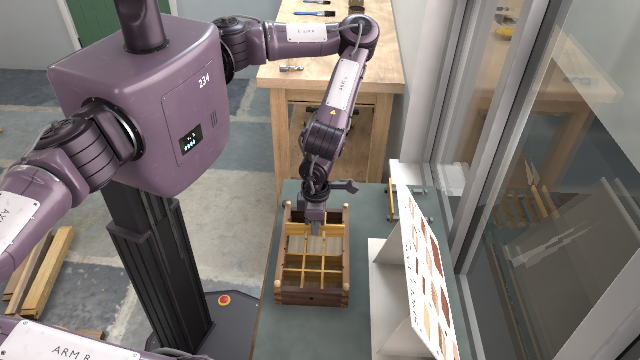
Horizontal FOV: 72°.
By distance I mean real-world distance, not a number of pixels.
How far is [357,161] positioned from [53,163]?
1911 millimetres

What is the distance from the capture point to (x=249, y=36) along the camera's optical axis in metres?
0.959

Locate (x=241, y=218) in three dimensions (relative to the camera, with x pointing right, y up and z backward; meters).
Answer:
(-0.434, -0.213, -2.420)

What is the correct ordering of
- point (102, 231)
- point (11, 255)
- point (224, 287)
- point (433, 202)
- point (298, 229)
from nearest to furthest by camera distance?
point (11, 255) → point (298, 229) → point (433, 202) → point (224, 287) → point (102, 231)

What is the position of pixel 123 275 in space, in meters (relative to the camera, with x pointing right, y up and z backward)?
(-0.955, -0.464, -2.125)

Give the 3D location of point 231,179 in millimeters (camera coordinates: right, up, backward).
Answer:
(-539, 3, -2662)

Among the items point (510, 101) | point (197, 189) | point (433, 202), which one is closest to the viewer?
point (510, 101)

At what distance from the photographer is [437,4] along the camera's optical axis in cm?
143.8

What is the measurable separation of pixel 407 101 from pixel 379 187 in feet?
1.670

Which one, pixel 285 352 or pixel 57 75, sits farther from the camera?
pixel 285 352

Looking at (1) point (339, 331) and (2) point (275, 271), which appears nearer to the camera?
(1) point (339, 331)

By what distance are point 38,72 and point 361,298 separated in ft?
12.185

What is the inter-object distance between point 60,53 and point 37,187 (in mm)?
3584

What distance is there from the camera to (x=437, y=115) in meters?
1.660

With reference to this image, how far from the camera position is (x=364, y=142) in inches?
100.50

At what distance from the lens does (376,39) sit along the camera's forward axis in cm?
100.0

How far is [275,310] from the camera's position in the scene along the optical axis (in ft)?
3.445

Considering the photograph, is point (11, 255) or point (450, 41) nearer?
point (11, 255)

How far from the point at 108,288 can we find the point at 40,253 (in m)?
0.398

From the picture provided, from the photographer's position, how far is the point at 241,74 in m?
3.577

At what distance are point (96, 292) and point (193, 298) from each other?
87.9cm

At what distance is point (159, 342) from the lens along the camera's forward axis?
5.012ft

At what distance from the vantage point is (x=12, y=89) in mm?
3413
